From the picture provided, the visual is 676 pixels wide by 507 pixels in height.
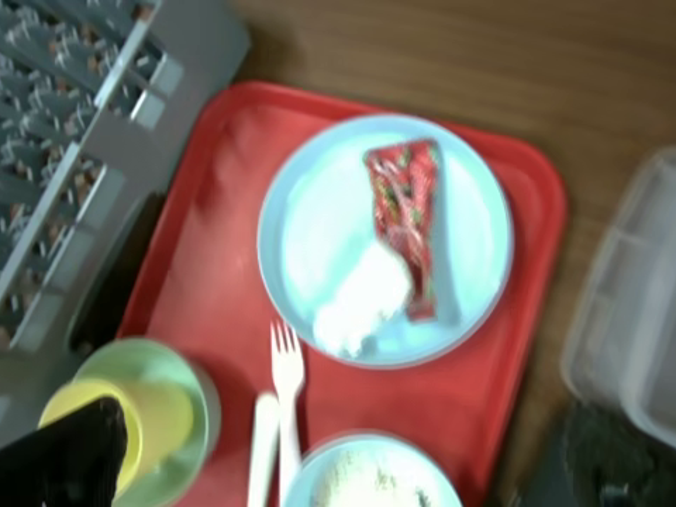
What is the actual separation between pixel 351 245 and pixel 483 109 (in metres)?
0.148

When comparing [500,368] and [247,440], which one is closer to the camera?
[500,368]

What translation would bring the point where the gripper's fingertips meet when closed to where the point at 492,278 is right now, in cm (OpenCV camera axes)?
(10.5, -1.8, 21.8)

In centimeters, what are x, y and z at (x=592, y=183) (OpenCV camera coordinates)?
(18.5, -5.1, 32.7)

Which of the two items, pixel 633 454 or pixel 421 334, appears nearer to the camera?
pixel 633 454

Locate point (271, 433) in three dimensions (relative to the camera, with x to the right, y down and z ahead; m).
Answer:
(-0.050, 0.133, 0.340)

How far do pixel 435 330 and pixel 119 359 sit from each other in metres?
0.236

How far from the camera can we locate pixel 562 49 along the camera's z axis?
346mm

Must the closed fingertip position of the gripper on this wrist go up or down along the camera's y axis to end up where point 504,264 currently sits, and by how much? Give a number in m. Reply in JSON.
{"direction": "up", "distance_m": 0.027}

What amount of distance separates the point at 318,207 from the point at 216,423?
0.179 meters

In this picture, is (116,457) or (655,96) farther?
(655,96)

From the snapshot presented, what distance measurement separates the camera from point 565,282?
320 millimetres

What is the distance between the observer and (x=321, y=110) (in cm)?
37.1

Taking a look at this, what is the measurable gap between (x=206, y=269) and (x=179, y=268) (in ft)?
0.081

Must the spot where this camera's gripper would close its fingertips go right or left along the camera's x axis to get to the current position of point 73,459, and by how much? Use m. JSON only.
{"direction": "left", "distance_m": 0.046}

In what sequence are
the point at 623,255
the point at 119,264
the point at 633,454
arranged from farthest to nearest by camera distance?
the point at 119,264
the point at 623,255
the point at 633,454

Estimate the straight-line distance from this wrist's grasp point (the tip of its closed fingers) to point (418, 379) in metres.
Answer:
0.250

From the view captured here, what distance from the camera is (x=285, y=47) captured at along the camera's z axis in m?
0.396

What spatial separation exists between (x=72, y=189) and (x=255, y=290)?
15.0 cm

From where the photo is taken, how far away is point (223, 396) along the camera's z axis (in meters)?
0.361

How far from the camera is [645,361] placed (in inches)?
8.54

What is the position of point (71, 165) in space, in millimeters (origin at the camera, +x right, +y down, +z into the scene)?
(-178, -59, 305)

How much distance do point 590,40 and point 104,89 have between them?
14.00 inches

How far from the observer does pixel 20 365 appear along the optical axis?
1.106ft

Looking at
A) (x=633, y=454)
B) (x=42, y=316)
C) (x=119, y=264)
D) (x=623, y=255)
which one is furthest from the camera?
(x=119, y=264)

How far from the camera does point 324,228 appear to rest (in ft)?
1.179

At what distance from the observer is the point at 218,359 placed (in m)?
0.366
